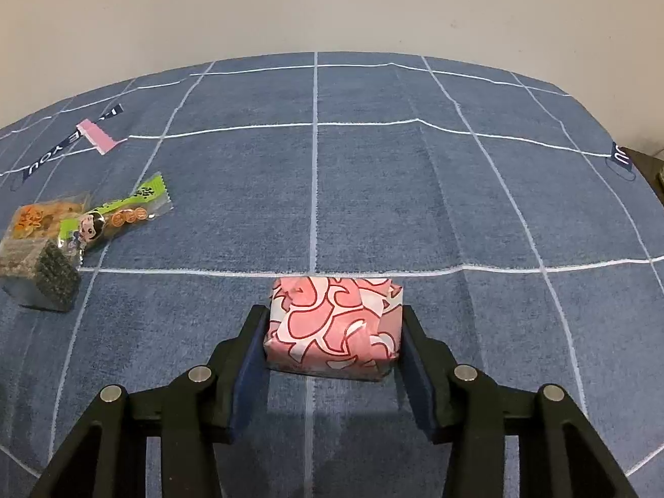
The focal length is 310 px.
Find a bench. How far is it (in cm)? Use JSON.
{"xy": [434, 194], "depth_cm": 17.4}
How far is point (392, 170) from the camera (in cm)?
18.8
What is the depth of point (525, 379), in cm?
10.6
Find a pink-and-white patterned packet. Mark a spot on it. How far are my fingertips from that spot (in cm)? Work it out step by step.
Where the fingertips would meet: at (332, 320), depth ~ 12.9 cm
Pink-and-white patterned packet: at (336, 326), depth ~ 10.3 cm
Ahead = object depth - fingertip depth = 10.3 - 12.9 = -2.6 cm
Right of the fingertips ~ 0.1 cm
Down from the fingertips ~ -0.5 cm
Straight-line distance = sqrt(ahead**2 + right**2 + down**2) = sqrt((-2.6)**2 + 0.1**2 + (-0.5)**2) = 2.6 cm
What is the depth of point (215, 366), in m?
0.084
